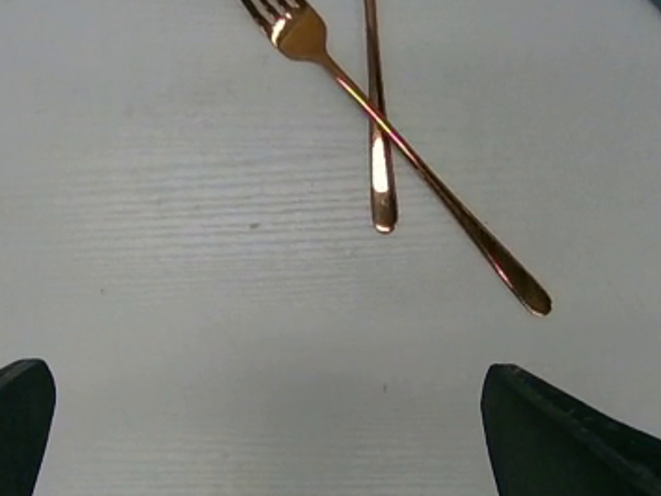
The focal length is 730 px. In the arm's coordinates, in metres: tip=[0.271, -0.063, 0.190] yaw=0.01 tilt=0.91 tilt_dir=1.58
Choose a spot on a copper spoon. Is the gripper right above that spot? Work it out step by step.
Copper spoon: pixel (367, 21)
Spot straight below the gripper: (285, 341)
Error right in the image ≈ 0.036 m
Error up in the image ≈ 0.142 m
Image right, in the arm's axes = (cos(yaw), sin(yaw)) = (cos(0.01), sin(0.01)) = (1.000, 0.010)
Image up, in the arm's axes = (-sin(yaw), cos(yaw)) = (-0.010, 1.000)
Move = error right × image right + error up × image up = 0.036 × (1.000, 0.010) + 0.142 × (-0.010, 1.000) = (0.035, 0.142) m
Goal = tip + move = (0.271, -0.063) + (0.035, 0.142) = (0.306, 0.079) m
Distance to move = √(0.035² + 0.142²) = 0.146 m
Lined up (within 0.02 m)? 0.146 ≥ 0.02, so no
